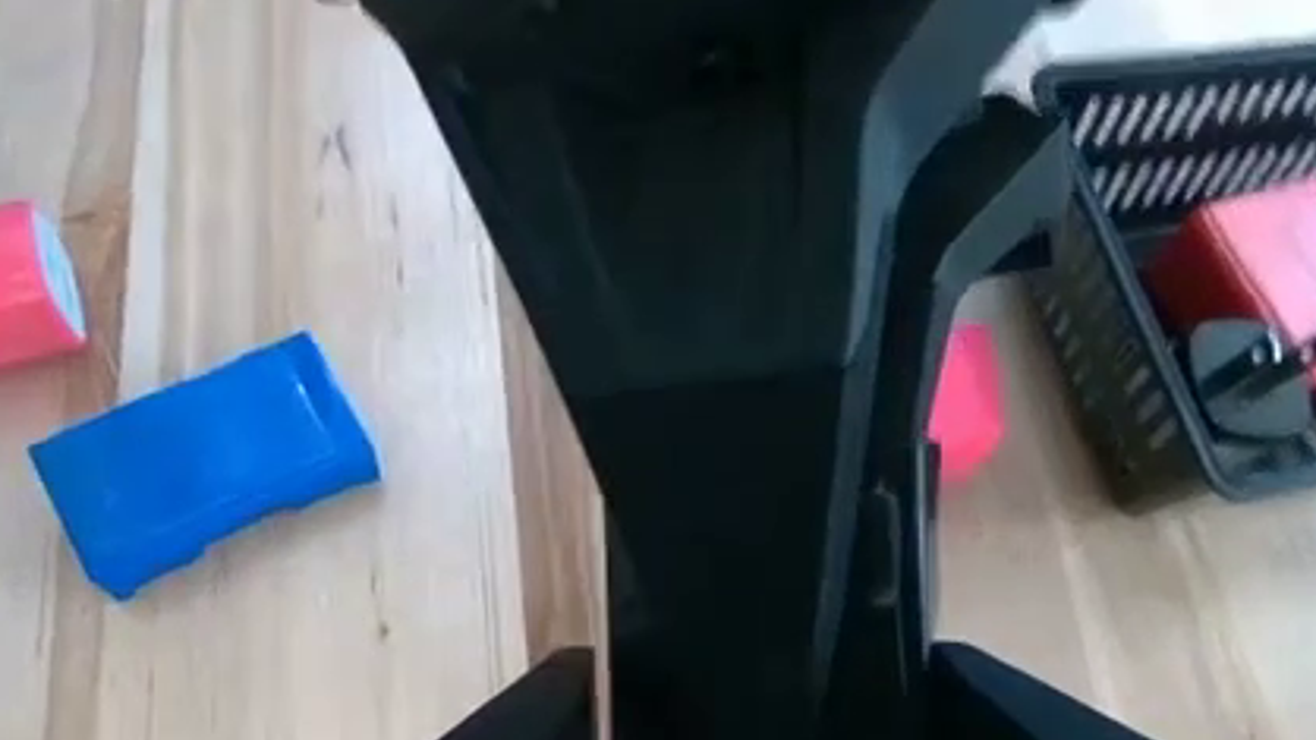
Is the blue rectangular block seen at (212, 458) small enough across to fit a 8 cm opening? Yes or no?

Yes

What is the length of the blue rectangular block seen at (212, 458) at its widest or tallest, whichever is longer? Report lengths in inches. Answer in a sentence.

From one end to the other, the blue rectangular block seen at (212, 458) is roughly 2.4 in.

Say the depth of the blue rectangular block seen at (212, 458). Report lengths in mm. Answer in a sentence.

The depth of the blue rectangular block seen at (212, 458) is 215 mm.

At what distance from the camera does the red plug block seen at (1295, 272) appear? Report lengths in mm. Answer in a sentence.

The range from the camera to the red plug block seen at (1295, 272) is 260 mm.

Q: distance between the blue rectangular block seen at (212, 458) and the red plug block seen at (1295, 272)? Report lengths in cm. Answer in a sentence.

As the crow flies, the blue rectangular block seen at (212, 458) to the red plug block seen at (1295, 272) is 26.6 cm.

